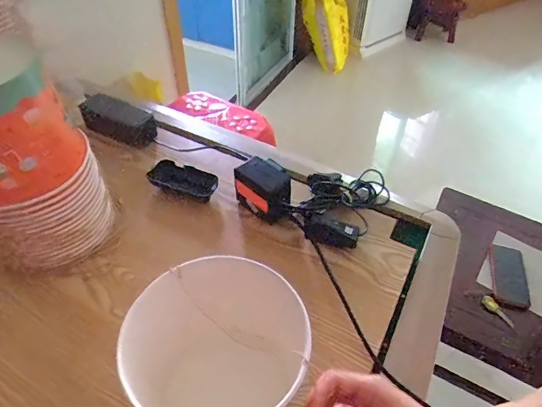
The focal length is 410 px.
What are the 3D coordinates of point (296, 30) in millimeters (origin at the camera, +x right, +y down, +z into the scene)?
(149, -993, 2374)

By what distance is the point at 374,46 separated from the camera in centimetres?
239.2

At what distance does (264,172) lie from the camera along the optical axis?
0.602 meters

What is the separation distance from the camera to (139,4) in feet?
4.297

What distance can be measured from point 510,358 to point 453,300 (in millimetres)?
167

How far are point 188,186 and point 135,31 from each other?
954 mm

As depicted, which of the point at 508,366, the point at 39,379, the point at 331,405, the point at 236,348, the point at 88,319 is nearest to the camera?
the point at 331,405

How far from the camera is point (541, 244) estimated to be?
102.2 cm

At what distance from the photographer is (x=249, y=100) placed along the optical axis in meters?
2.439

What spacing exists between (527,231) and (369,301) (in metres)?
0.732

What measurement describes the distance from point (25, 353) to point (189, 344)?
0.788 ft

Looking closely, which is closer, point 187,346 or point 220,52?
point 187,346

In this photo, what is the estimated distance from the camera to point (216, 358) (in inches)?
15.22

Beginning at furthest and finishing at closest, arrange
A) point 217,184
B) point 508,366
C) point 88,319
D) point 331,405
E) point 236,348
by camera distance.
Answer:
point 508,366 → point 217,184 → point 88,319 → point 236,348 → point 331,405

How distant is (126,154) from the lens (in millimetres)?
720

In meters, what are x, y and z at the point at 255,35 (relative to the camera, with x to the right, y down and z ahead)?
(-0.082, -0.873, 2.160)

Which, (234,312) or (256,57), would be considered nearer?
(234,312)

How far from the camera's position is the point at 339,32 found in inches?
90.66

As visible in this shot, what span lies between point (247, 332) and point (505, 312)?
73.9cm

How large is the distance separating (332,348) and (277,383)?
12.6 centimetres

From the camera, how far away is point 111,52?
1.412 meters

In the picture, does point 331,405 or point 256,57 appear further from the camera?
point 256,57

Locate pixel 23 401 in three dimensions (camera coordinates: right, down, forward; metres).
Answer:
(-0.263, 0.211, 0.452)
